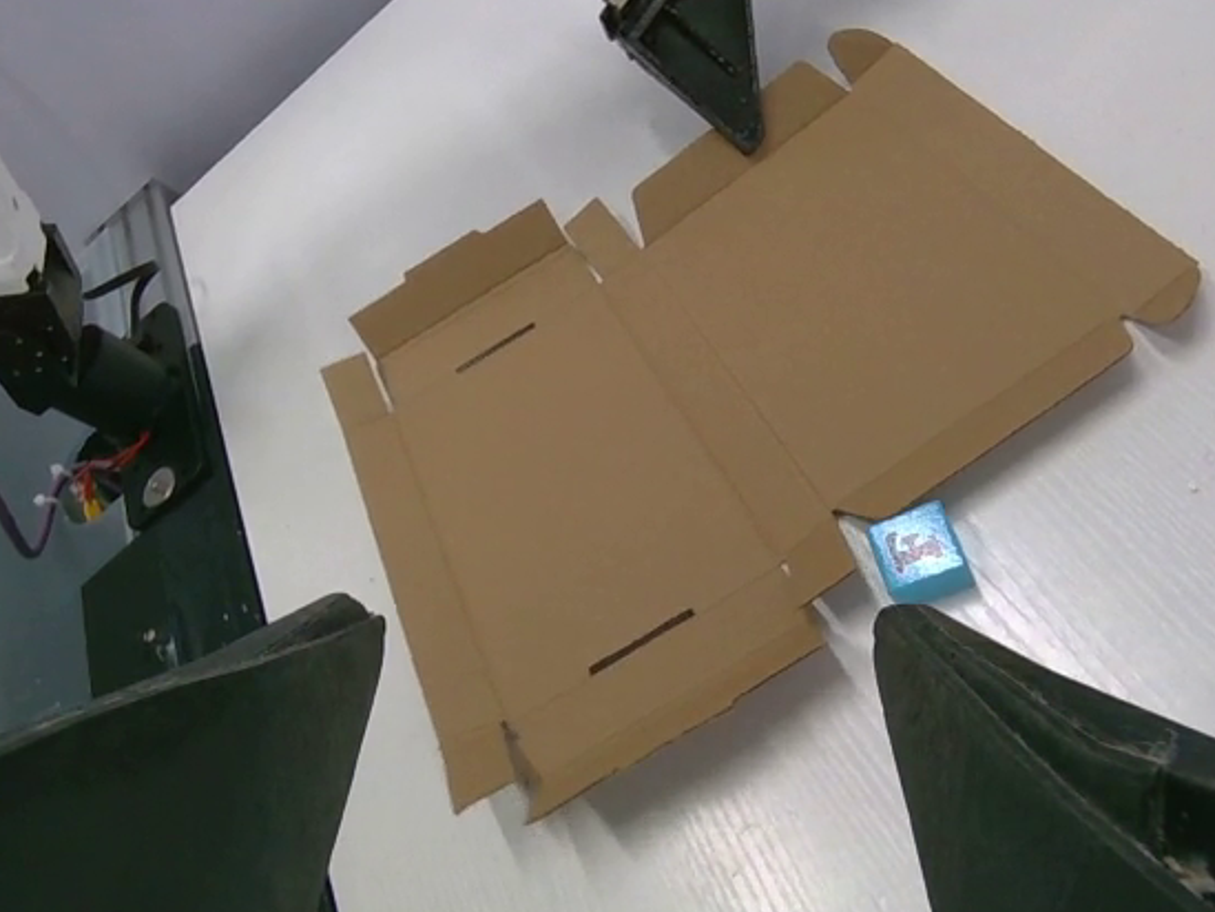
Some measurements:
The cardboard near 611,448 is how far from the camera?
40.8cm
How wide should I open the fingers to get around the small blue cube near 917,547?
2.7cm
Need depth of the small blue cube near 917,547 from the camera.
30.9cm
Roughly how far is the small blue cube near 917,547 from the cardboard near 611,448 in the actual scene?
15.5cm
